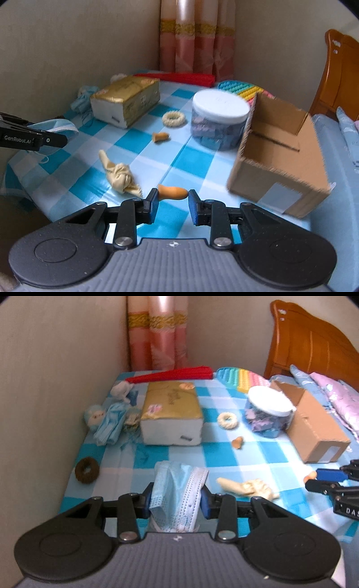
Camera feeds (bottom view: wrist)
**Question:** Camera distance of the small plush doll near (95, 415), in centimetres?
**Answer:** Roughly 28.0 centimetres.

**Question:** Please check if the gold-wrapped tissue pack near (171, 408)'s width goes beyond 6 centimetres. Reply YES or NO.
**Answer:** YES.

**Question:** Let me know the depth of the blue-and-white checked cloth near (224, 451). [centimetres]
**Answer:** Roughly 28.1 centimetres.

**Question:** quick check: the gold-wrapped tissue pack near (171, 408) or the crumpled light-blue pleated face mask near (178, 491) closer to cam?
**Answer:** The crumpled light-blue pleated face mask.

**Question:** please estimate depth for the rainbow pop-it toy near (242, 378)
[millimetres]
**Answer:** Roughly 509 millimetres.

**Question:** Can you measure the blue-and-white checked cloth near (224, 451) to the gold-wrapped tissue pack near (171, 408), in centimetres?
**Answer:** Roughly 11.5 centimetres.

